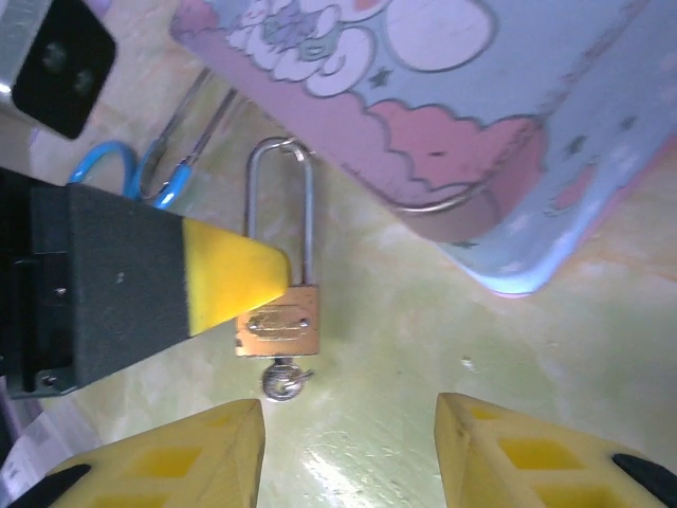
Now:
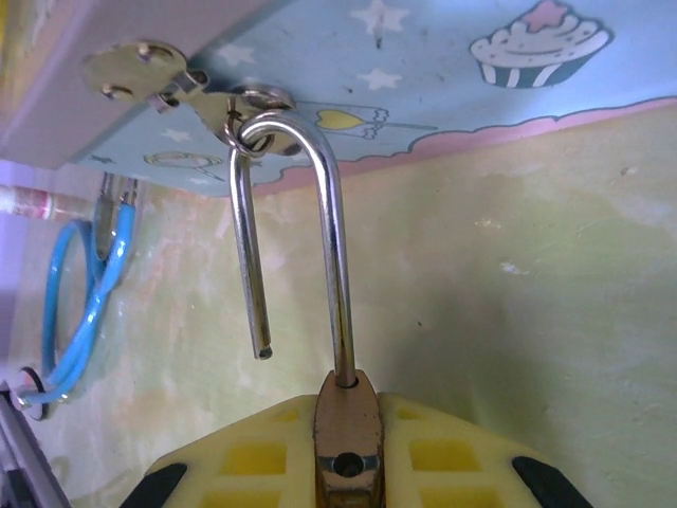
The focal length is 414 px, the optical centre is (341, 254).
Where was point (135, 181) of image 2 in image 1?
[201, 149]
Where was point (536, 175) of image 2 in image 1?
[504, 318]
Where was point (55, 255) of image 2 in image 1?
[85, 162]
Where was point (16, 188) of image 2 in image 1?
hidden
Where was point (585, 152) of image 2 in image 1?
[535, 320]
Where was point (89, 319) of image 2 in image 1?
hidden
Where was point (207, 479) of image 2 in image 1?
on the gripper
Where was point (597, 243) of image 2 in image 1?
[519, 374]
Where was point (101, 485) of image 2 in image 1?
hidden
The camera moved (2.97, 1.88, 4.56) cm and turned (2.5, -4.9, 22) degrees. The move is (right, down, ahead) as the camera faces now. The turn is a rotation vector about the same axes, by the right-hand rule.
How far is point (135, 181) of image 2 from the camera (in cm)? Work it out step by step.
Same point in image 1: (201, 149)
Lens distortion: small
Without the rotation = (201, 149) rotated by (-2.5, 4.9, -22) degrees = (215, 221)
Parallax in x = 215 - 135 = 80 px
Pixels from centre = 215 - 341 = -126 px
Depth = (focal length * move right - pixels from centre * move ahead) / parallax = (414 * 2.97 - (-126) * 4.56) / 80 = (1229.58 - (-574.56)) / 80 = 1804.14 / 80 = 22.6 cm
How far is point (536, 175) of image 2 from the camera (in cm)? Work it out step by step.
Same point in image 1: (504, 318)
Lens distortion: small
Without the rotation = (504, 318) rotated by (-2.5, 4.9, -22) degrees = (563, 263)
Parallax in y = 263 - 175 = 88 px
Pixels from centre = 263 - 254 = 9 px
Depth = (focal length * move down - pixels from centre * move ahead) / parallax = (414 * 1.88 - 9 * 4.56) / 88 = (778.32 - 41.04) / 88 = 737.28 / 88 = 8.4 cm
